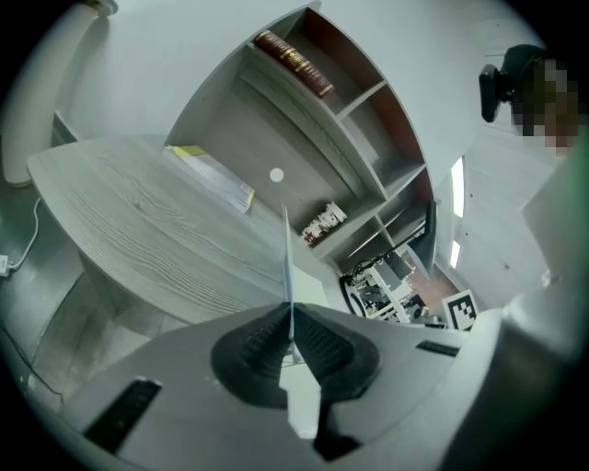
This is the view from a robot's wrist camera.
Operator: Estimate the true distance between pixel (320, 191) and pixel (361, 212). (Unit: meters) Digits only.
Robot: 0.171
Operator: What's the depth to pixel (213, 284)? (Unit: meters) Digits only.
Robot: 0.163
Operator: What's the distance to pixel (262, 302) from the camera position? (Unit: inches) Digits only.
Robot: 8.0
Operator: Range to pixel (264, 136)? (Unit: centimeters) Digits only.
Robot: 39.3
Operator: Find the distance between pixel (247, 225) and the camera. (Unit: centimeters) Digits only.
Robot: 32.0
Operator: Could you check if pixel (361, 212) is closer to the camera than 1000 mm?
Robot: Yes.
